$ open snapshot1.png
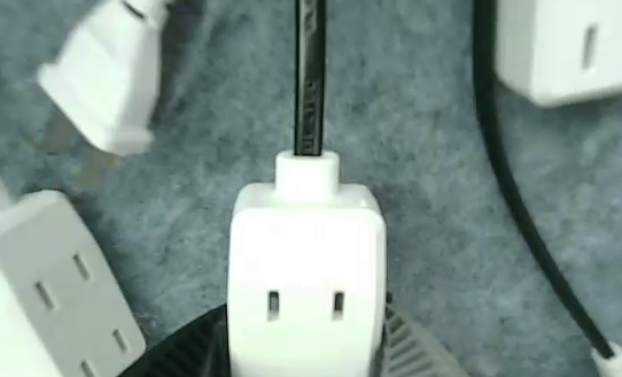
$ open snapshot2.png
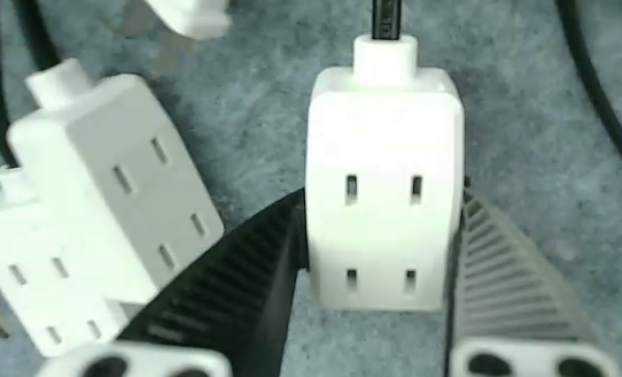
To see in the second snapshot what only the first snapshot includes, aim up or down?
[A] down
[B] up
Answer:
B
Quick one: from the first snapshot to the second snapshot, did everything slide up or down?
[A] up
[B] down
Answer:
A
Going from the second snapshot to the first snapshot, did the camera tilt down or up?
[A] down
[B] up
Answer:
B
